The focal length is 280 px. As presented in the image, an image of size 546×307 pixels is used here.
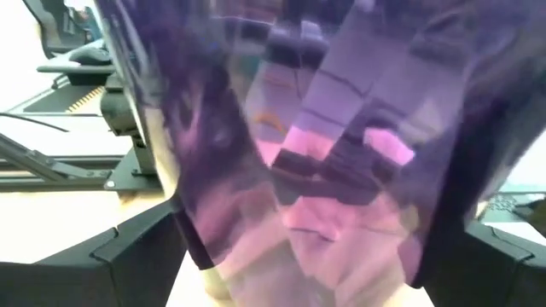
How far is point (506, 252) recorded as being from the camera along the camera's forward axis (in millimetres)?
62

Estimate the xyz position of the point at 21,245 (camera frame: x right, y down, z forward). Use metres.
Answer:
(-0.304, 0.109, 0.333)

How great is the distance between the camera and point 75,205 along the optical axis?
1.292 feet

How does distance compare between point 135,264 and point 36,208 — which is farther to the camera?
point 36,208

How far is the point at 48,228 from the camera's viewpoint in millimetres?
357

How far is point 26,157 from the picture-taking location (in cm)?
38.1

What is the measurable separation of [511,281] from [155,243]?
0.284ft

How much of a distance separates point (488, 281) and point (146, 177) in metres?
0.425

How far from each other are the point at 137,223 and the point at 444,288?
0.296 feet

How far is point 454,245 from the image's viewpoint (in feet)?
0.248

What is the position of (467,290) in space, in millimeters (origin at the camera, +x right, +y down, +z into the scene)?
(52, 35, 72)

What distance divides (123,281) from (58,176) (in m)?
0.440

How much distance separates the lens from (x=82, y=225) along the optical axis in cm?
36.3

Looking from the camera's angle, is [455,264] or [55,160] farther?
[55,160]

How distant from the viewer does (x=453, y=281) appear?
3.03 inches

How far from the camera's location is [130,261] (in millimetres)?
65

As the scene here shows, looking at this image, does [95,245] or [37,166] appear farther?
[37,166]
